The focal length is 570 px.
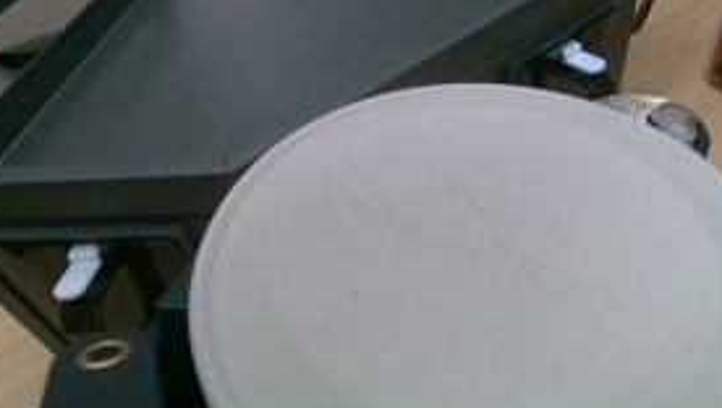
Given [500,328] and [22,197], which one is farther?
[22,197]

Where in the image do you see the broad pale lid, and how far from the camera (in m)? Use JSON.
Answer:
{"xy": [503, 312], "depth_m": 0.068}

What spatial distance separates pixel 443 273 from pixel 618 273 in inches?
0.87

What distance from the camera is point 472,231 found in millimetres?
77

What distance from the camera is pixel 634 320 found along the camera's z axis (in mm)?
66

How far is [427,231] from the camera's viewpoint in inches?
3.08

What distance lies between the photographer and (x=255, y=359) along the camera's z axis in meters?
0.07

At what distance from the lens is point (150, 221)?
0.711ft

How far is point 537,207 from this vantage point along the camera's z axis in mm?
79

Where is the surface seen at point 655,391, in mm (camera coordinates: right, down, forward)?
(32, 20, 60)

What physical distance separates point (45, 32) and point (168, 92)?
1.25 m

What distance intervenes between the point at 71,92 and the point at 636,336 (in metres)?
0.34

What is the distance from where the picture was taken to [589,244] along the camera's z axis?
74mm

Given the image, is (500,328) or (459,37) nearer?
(500,328)

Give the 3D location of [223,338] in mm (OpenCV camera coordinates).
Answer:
(-16, 16, 69)

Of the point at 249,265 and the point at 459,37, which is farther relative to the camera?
the point at 459,37

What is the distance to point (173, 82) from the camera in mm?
318
